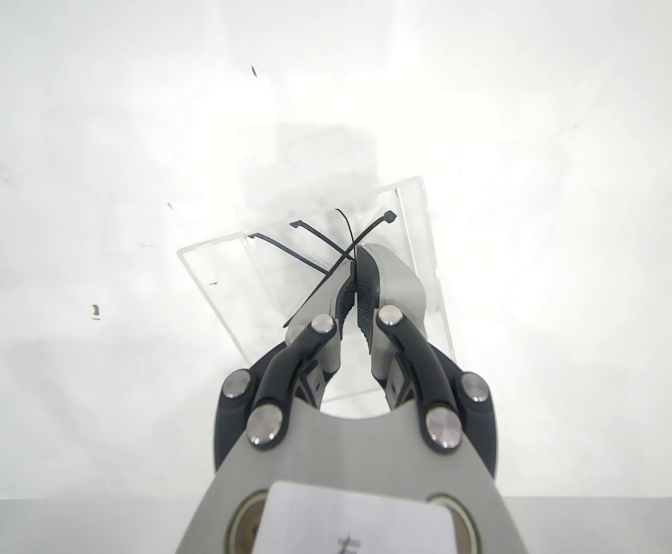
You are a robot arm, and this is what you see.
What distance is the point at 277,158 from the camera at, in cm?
About 11.2cm.
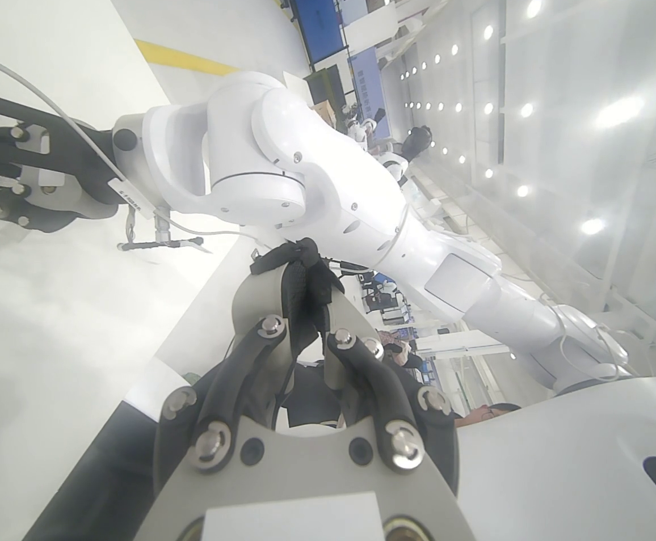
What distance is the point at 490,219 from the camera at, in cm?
About 655.1cm.
